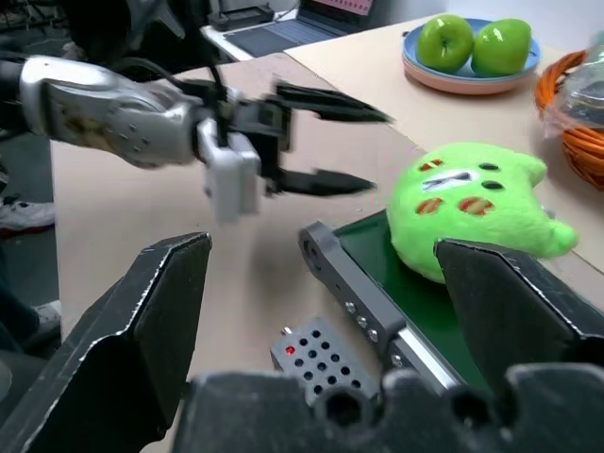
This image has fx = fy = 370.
### how far away is the surface at x=492, y=363 from the surface at x=273, y=341
around 0.205 m

### Estimate how far the toy at x=461, y=208 lies from the surface at x=127, y=116 in the physical scene.
around 0.222 m

### Distance of the toy at x=461, y=208 from the lens?
around 0.216 m

### is the surface at x=273, y=341 more distant from the lens than the surface at x=492, y=363
yes

